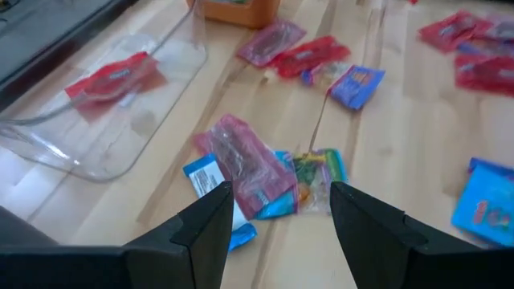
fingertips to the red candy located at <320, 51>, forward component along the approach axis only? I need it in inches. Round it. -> 11 inches
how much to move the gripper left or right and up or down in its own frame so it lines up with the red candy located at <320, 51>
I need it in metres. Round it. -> 0.07 metres right, then 0.06 metres up
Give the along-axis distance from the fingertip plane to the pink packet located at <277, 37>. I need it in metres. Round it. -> 0.32 metres
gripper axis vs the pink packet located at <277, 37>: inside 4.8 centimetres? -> no
